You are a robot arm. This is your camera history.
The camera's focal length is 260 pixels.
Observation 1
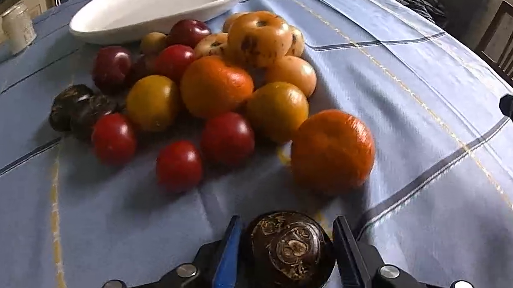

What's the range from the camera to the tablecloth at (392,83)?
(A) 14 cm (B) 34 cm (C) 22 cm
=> (C) 22 cm
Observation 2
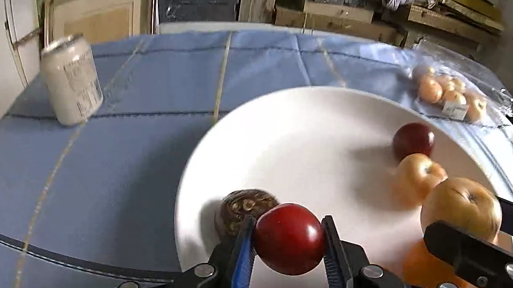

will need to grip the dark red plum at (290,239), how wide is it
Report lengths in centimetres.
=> 3 cm
